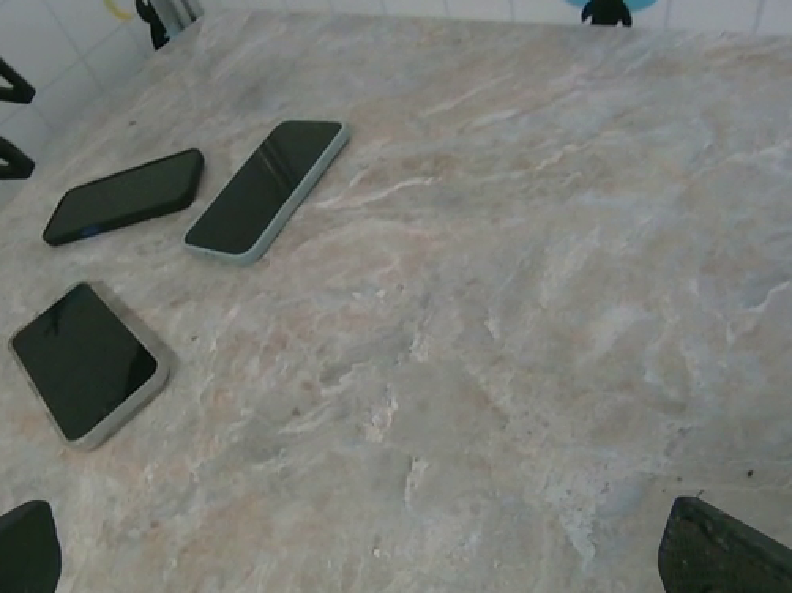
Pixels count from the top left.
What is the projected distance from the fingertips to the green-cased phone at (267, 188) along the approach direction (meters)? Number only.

0.388

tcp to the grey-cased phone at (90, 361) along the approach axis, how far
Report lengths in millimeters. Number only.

277

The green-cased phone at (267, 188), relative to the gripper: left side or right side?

left

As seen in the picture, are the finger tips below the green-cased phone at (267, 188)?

yes

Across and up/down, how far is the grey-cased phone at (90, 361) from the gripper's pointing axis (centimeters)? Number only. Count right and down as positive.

[-17.6, 13.8]

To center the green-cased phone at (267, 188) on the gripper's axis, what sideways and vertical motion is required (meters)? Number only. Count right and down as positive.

[-0.068, 0.051]

